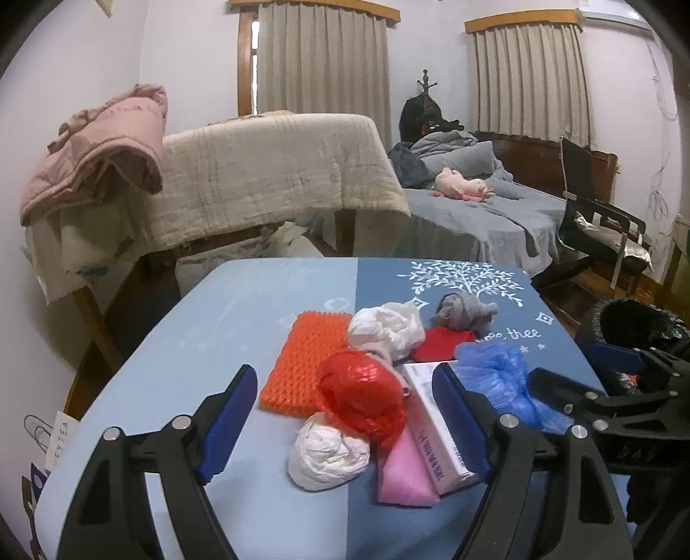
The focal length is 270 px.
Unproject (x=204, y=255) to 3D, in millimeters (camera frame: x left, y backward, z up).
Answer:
(1084, -1890, 198)

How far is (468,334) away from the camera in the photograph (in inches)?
10.13

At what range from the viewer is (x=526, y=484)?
1.63 inches

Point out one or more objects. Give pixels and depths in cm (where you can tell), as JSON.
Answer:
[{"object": "orange foam net", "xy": [302, 361]}, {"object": "black chair", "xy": [599, 223]}, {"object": "blue table", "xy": [239, 311], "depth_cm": 34.4}, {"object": "beige blanket", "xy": [274, 169], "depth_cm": 60.5}, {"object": "white box", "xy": [432, 417], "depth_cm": 15.3}, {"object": "grey bed", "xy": [485, 213], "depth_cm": 96.1}]

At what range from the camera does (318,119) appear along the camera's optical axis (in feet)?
1.970

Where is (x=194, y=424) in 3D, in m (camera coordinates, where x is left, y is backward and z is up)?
(0.049, -0.068, -0.046)

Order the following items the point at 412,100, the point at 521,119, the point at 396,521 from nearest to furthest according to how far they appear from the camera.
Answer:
1. the point at 396,521
2. the point at 521,119
3. the point at 412,100

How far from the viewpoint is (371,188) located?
27.12 inches

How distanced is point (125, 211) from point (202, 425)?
0.640m

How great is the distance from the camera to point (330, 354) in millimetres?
247

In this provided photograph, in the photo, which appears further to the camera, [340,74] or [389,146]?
[389,146]

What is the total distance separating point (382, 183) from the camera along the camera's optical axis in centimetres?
67.9

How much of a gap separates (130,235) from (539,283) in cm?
170.7

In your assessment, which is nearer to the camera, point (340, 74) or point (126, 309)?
point (126, 309)

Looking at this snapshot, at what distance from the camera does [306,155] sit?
2.045ft

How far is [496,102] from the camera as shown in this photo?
7.149 ft

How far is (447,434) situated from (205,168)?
66.0 centimetres

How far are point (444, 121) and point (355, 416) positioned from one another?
11.114 ft
